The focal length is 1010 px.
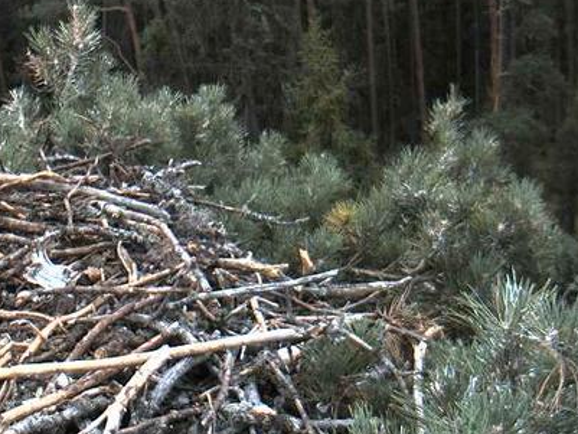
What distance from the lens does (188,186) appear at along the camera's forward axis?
3.28m

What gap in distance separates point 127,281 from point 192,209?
0.61 meters

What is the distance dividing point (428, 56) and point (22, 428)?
14030mm

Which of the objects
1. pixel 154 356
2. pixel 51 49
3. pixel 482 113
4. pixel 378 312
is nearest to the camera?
pixel 154 356

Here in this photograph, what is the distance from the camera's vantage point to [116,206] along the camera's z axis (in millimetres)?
2786

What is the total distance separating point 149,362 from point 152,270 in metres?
0.56

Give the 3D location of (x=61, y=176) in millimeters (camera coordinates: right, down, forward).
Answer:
(-687, -123, 3012)

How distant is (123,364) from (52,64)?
2.66m

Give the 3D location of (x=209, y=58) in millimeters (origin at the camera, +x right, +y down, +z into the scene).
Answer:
(-1004, -2002, 12784)

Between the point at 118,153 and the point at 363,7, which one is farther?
the point at 363,7

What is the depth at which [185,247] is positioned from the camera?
98.9 inches

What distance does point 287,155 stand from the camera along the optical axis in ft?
32.2

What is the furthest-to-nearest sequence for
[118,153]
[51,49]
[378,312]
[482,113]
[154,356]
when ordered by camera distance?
[482,113] > [51,49] > [118,153] > [378,312] > [154,356]

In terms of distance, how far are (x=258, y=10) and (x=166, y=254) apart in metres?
10.4

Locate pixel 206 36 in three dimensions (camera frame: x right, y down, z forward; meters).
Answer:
(-1.03, -2.26, 12.72)

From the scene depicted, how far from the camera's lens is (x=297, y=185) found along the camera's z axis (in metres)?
3.78

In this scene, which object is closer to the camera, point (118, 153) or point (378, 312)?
point (378, 312)

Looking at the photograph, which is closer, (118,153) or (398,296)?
(398,296)

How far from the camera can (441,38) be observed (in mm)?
15087

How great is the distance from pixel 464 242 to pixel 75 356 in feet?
4.47

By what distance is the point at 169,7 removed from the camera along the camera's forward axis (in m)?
12.3

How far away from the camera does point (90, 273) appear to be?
2386 millimetres

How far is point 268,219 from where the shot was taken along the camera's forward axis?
3.14m
